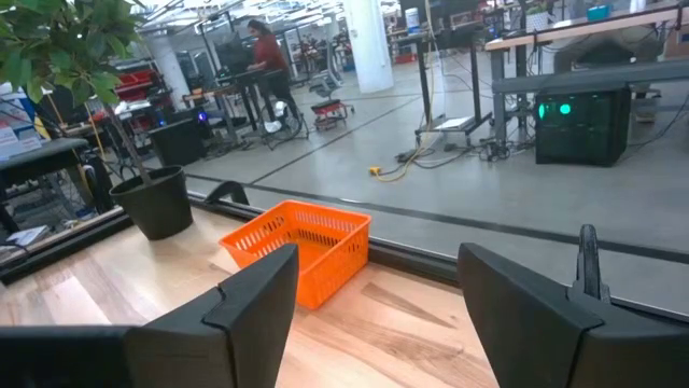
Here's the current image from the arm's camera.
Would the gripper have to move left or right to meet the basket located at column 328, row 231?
left
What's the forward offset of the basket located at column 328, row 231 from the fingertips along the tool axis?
28.8 centimetres
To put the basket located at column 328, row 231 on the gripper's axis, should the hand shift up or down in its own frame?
down
